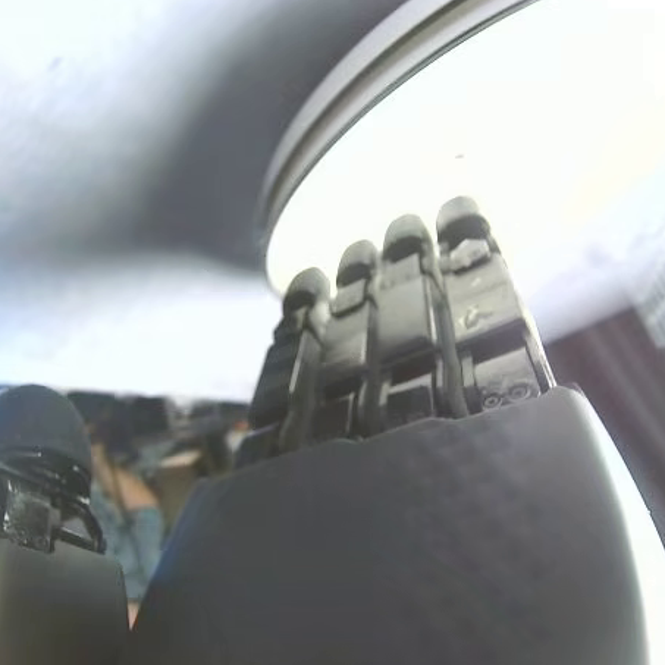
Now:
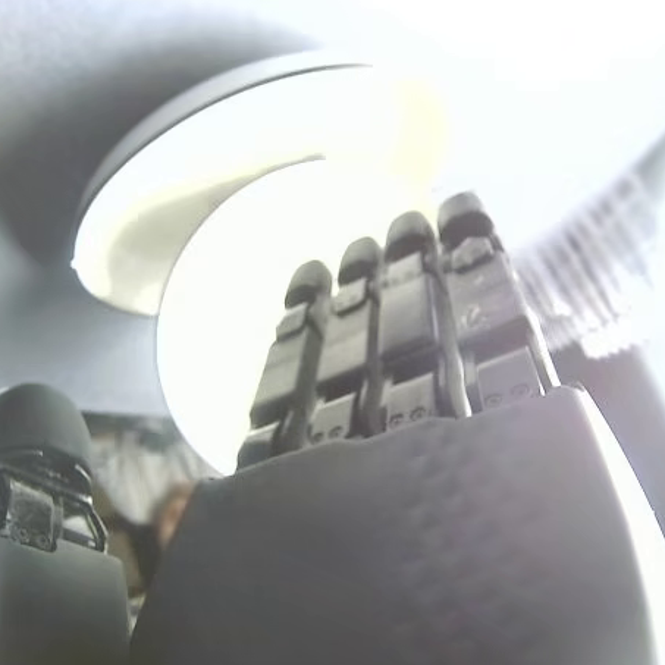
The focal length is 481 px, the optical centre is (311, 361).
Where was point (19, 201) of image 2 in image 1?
[169, 166]
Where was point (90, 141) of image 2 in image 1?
[244, 81]
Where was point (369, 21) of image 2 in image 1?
out of view
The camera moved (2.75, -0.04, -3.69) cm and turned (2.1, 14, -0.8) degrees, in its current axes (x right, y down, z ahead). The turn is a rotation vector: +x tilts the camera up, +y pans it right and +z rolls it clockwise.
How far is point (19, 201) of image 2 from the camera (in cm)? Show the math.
Same point in image 1: (169, 166)
Lens distortion: small
Corrected for the turn = (169, 166) rotated by (-2.1, -14, 0.8) degrees = (35, 163)
Shift in y = 163 - 201 = -38 px
Pixels from centre = 163 - 361 = -198 px
Depth = (focal length × move down - pixels from centre × move ahead) / shift = (481 × (-0.04) - (-198) × (-3.69)) / (-38) = (-19.24 - 730.62) / (-38) = -749.86 / (-38) = 19.7 cm
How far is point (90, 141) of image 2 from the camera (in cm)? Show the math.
Same point in image 1: (244, 81)
Lens distortion: small
Corrected for the turn = (244, 81) rotated by (-2.1, -14, 0.8) degrees = (124, 85)
Shift in y = 85 - 141 = -56 px
Pixels from centre = 85 - 361 = -276 px
Depth = (focal length × move down - pixels from centre × move ahead) / shift = (481 × (-0.04) - (-276) × (-3.69)) / (-56) = (-19.24 - 1018.44) / (-56) = -1037.68 / (-56) = 18.5 cm
